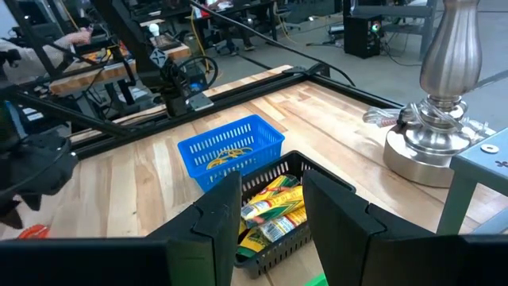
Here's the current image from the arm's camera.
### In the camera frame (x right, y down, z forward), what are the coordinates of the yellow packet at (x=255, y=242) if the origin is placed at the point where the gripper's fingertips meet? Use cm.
(-0.7, 9.5, 18.3)

